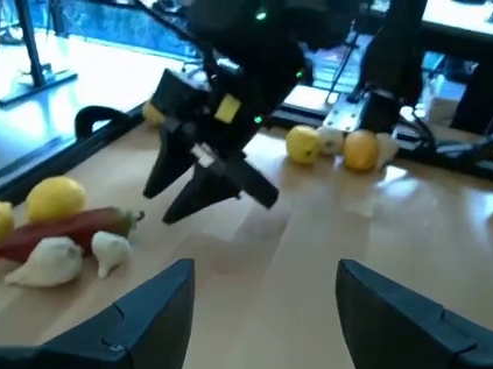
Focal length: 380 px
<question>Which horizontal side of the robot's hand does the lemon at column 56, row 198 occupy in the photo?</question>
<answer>left</answer>
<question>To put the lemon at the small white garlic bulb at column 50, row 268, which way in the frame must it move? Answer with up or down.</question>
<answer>down</answer>
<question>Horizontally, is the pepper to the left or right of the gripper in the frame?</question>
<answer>left</answer>
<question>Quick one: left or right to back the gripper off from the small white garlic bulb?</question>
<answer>right</answer>
